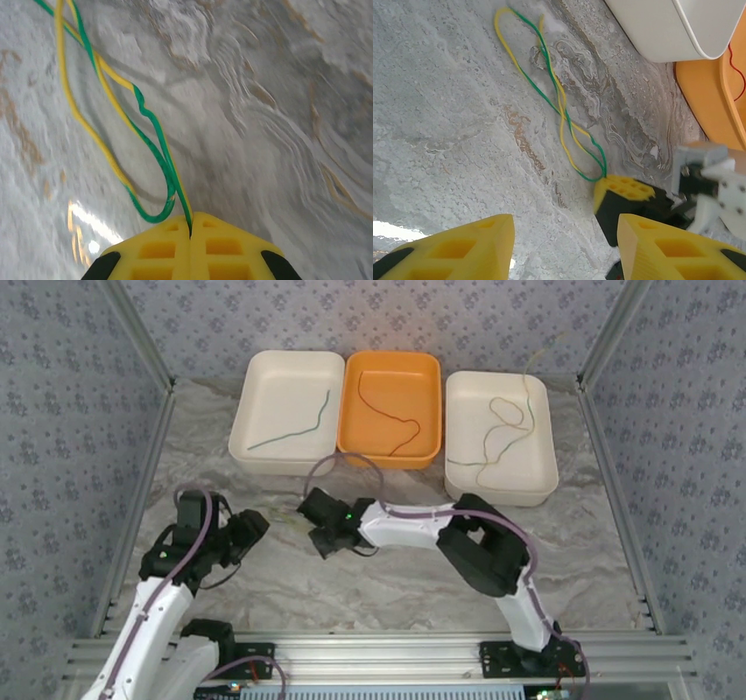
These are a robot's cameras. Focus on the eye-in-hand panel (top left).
The distance from the camera to pixel (347, 181) comes out to ten centimetres.
Relative to the camera, pixel (233, 157) sits at a depth of ten centimetres.
The range from the camera to pixel (326, 183) is ten centimetres.
Looking through the camera, pixel (177, 159) is about ten centimetres away.
The z-distance from the camera to pixel (282, 215) is ten centimetres.
The distance from the camera to pixel (334, 69) comes out to ten centimetres.
